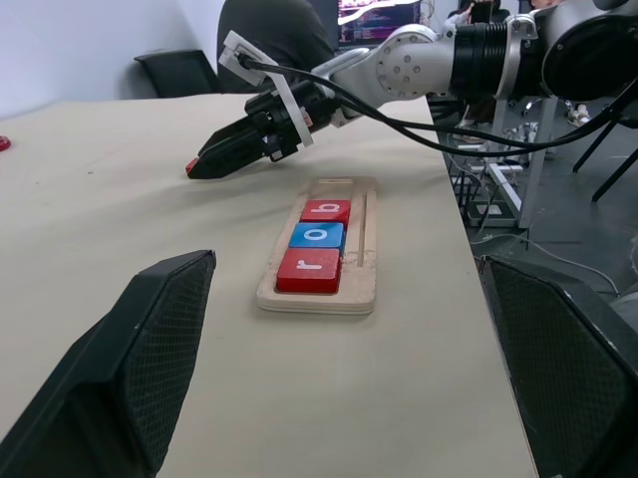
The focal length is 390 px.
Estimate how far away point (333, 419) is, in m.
0.142
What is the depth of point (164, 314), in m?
0.070
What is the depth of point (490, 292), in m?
0.099
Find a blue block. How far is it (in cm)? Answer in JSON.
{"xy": [309, 234], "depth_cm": 24.1}
